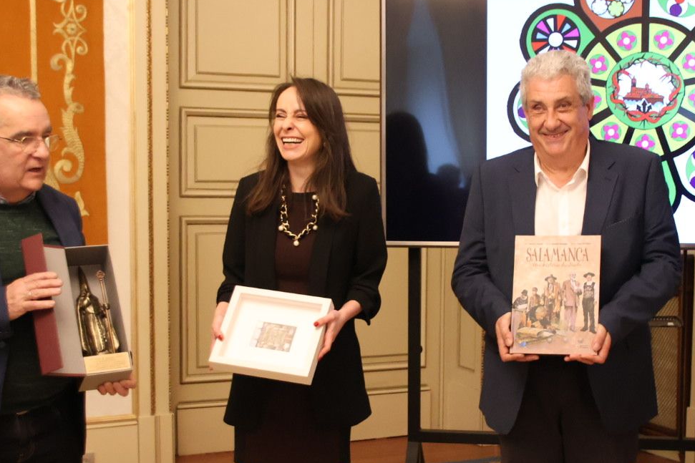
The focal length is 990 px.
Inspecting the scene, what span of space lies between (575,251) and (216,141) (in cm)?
289

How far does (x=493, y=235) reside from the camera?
2503mm

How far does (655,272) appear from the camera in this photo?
2356 mm

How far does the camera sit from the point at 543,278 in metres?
2.30

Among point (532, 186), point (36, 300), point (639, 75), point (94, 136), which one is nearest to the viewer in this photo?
point (36, 300)

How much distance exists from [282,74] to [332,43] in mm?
310

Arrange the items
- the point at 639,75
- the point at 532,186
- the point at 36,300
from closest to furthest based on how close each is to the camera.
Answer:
the point at 36,300
the point at 532,186
the point at 639,75

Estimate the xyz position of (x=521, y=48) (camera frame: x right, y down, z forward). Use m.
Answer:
(0.55, -0.58, 3.16)

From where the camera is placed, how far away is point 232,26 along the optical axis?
491 centimetres

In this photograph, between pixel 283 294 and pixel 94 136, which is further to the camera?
pixel 94 136

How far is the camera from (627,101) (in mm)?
3110

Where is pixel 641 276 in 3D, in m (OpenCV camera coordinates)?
(0.71, 0.11, 2.36)

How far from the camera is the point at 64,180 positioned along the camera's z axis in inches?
167

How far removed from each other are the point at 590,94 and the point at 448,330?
3.02 metres

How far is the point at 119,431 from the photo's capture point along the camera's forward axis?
4379mm

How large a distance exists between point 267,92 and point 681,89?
2.42 m

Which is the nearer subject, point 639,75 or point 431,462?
point 639,75

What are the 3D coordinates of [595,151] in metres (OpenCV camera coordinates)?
(0.62, -0.20, 2.45)

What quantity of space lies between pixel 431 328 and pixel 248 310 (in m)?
2.95

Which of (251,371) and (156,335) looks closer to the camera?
(251,371)

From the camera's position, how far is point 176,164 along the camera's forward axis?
4.82 metres

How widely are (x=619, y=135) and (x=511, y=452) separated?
1162 millimetres

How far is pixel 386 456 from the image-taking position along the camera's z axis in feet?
15.7
